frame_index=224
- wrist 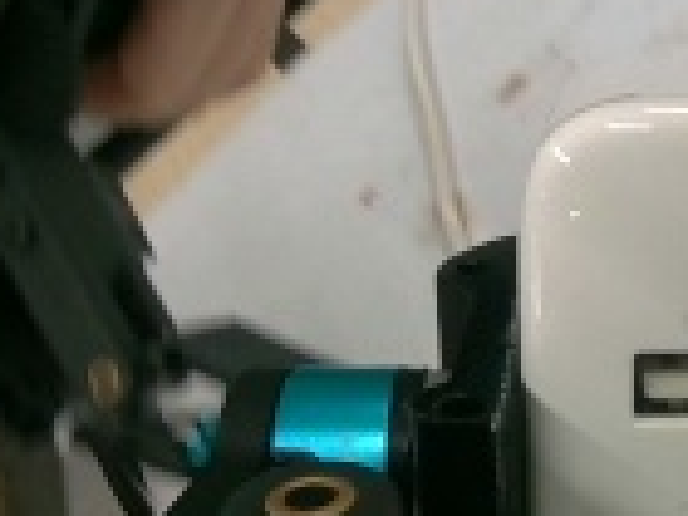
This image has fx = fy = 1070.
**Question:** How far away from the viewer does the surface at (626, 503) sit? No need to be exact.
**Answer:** About 8 cm from the camera.

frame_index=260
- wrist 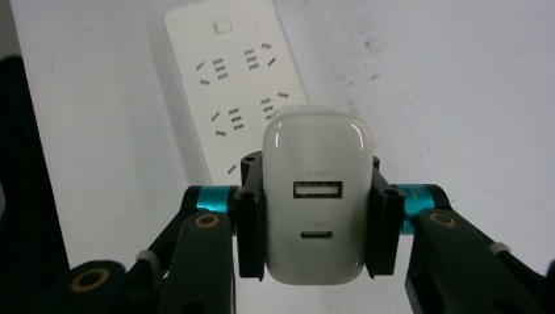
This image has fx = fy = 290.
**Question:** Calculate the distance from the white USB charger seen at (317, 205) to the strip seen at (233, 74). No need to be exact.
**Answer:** Roughly 16 cm in a straight line.

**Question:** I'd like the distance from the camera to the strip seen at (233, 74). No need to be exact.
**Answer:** I'd estimate 22 cm.

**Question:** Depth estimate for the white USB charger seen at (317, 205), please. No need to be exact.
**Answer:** 8 cm.

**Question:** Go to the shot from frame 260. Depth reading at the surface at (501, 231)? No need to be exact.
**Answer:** Somewhere near 23 cm.

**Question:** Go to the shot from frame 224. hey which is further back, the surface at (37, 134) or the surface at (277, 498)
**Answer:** Probably the surface at (37, 134).

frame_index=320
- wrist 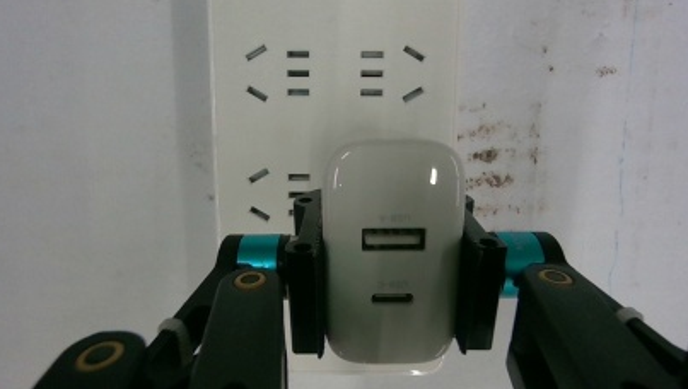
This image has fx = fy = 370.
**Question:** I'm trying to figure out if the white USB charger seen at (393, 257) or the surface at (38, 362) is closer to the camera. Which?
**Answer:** Closer: the white USB charger seen at (393, 257)

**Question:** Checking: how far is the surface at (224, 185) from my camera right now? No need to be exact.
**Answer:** 13 cm from the camera.

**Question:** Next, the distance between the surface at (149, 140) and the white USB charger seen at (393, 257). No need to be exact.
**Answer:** About 13 cm apart.

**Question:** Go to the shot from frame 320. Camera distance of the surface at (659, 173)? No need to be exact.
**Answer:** Depth: 16 cm.

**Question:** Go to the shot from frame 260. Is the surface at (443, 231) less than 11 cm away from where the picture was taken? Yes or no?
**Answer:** Yes

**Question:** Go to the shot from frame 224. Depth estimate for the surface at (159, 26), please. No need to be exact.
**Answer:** 21 cm or so.

